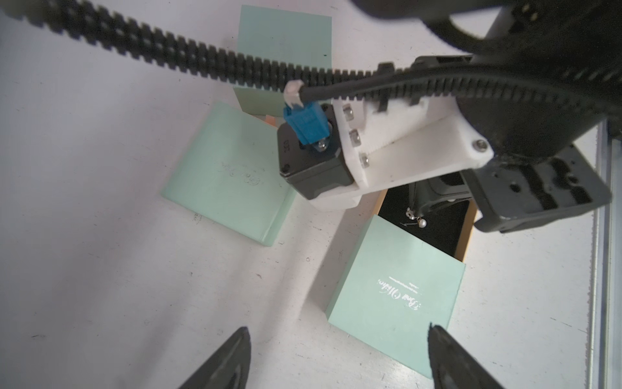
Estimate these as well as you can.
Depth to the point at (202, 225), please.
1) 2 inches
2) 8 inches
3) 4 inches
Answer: 2
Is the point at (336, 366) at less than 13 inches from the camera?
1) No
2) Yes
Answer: 2
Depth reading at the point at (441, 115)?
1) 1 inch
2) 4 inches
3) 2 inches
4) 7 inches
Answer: 2
